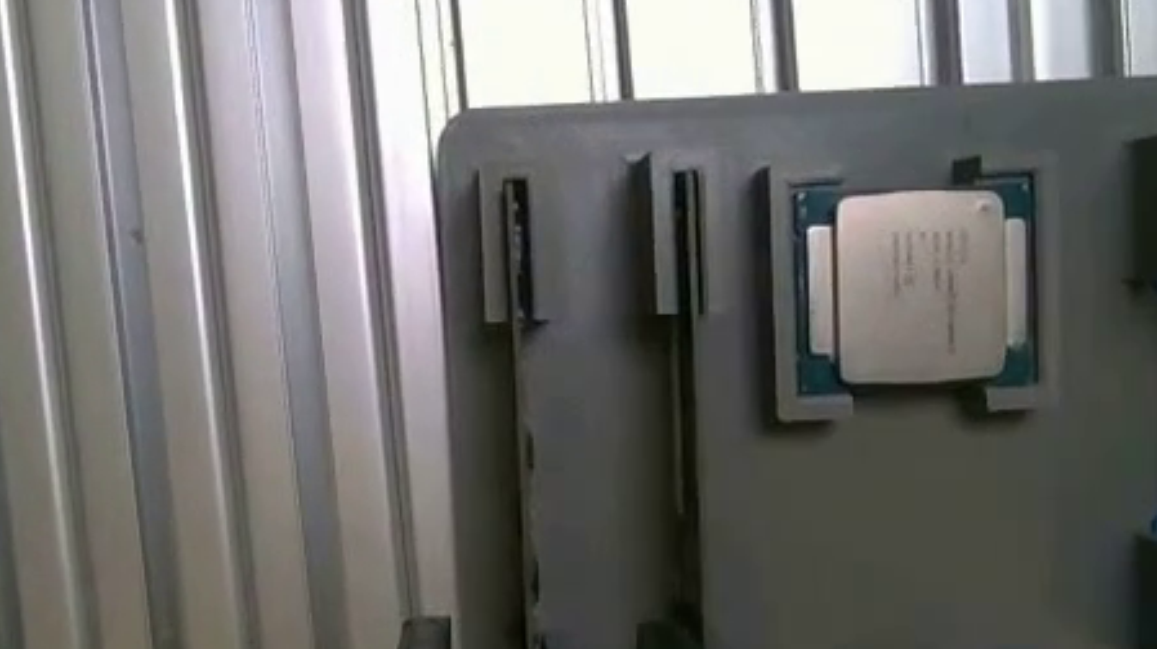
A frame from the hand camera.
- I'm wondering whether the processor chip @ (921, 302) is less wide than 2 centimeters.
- no
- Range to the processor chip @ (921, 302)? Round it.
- 22 centimeters
